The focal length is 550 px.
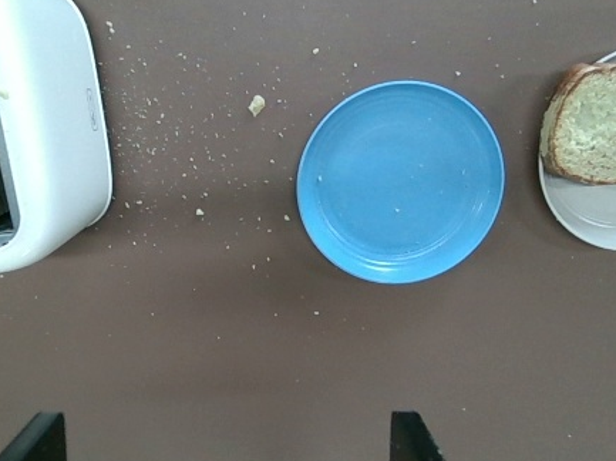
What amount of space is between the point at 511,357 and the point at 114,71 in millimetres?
509

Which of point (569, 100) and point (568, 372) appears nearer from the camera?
point (569, 100)

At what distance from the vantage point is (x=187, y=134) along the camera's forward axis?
1.742 feet

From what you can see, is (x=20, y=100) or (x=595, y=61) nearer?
(x=20, y=100)

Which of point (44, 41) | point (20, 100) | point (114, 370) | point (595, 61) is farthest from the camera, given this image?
point (114, 370)

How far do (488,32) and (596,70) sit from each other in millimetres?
99

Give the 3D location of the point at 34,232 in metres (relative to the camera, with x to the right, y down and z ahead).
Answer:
(-0.200, 0.002, 0.388)

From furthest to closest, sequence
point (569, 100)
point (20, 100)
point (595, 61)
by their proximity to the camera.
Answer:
point (595, 61) → point (569, 100) → point (20, 100)

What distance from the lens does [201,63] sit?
513 mm

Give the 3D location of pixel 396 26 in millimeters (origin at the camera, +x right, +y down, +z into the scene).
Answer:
(81, -190, 515)

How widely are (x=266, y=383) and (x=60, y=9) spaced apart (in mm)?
427

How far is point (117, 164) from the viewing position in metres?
0.54

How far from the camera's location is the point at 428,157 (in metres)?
0.54

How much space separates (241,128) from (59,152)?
185mm

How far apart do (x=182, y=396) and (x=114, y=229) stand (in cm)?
20.4

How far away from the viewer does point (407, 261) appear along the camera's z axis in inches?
22.35

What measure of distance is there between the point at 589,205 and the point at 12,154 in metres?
0.52

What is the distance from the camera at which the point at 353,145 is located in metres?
0.54

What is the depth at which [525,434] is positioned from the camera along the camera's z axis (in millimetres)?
647

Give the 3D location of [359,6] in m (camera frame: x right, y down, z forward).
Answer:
(0.047, -0.207, 0.507)

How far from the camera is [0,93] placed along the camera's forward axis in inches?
13.98

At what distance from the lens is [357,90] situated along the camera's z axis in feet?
1.74
